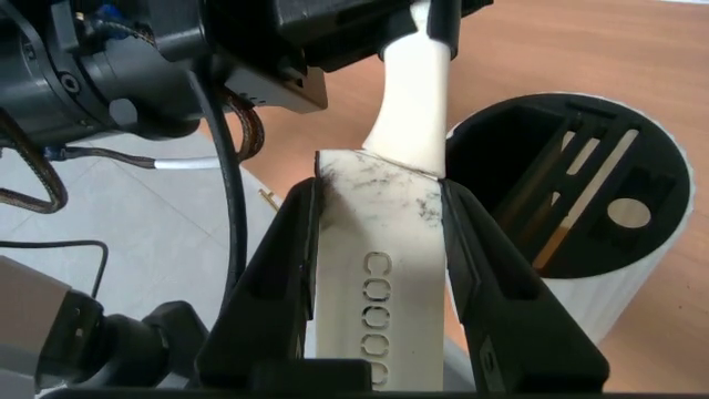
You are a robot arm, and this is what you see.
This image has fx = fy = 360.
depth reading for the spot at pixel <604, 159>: 8 inches.
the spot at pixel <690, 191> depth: 7 inches.
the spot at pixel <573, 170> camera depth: 9 inches.
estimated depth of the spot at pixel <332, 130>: 24 inches.
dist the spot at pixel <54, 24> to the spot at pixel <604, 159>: 12 inches.
